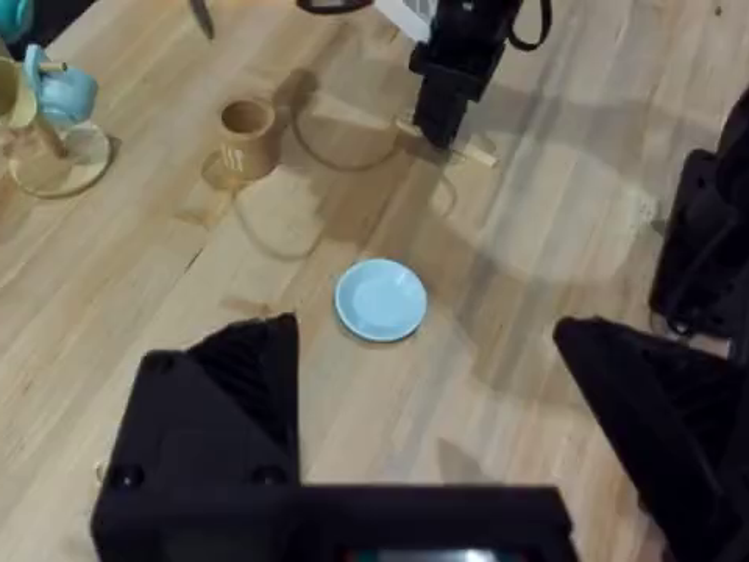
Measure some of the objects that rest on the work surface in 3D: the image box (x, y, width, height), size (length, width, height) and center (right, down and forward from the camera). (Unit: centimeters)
brown cup: [220, 98, 58, 83], [5.6, 5.3, 5.9], [-12.1, -13.8, 54.8] cm

